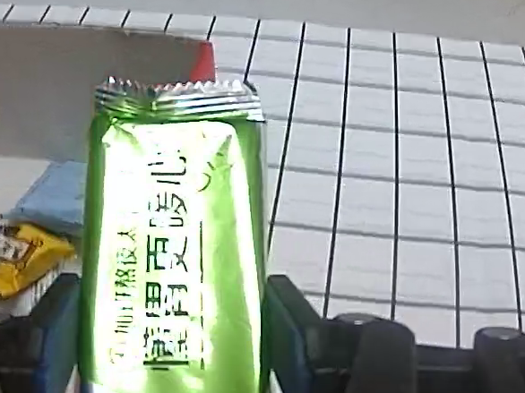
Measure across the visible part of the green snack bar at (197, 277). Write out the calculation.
Actual span: about 3.7 cm
Edges: (84, 276), (264, 279)
Apparent span = sqrt((264 - 84)^2 + (279 - 276)^2) = 180 px
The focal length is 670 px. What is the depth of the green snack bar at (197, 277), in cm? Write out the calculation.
Distance = focal length * actual span / apparent span = 670 * 3.7 / 180 = 13.8 cm
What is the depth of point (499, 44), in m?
0.50
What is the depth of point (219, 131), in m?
0.15
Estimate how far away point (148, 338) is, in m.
0.13
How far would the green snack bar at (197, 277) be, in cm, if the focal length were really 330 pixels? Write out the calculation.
Distance = focal length * actual span / apparent span = 330 * 3.7 / 180 = 6.8 cm
